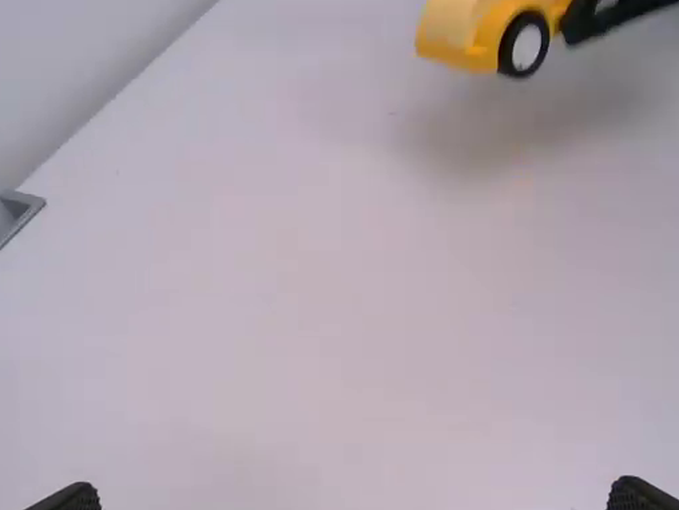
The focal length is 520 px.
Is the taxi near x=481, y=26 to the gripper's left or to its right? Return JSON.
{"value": "right"}
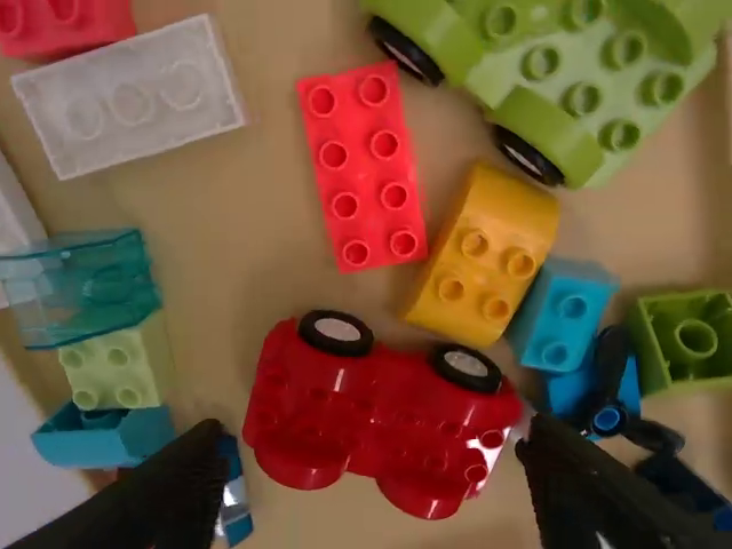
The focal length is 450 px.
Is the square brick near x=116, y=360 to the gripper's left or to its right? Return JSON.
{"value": "left"}
